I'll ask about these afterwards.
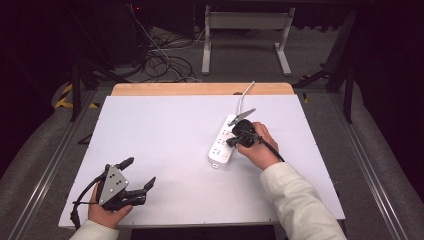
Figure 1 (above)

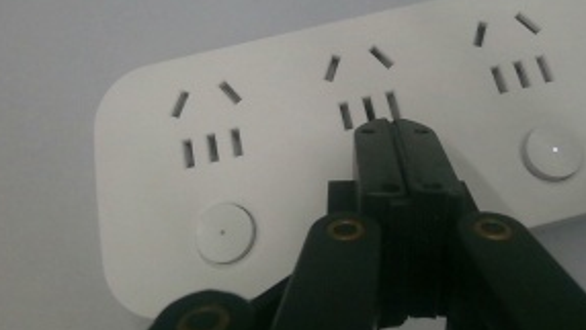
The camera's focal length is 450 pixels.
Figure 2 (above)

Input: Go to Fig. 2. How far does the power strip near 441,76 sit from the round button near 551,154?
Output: 1.3 inches
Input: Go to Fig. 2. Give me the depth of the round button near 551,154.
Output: 4.3 inches
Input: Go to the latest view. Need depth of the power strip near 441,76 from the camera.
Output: 4.6 inches
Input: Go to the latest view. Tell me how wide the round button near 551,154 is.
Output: 0.6 inches
